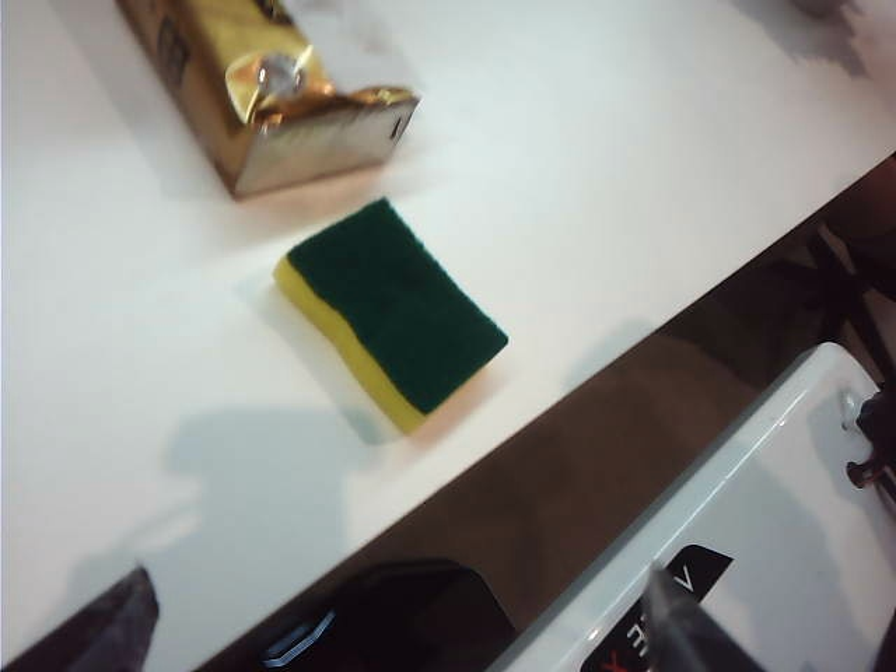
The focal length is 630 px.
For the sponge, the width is 6.9 cm.
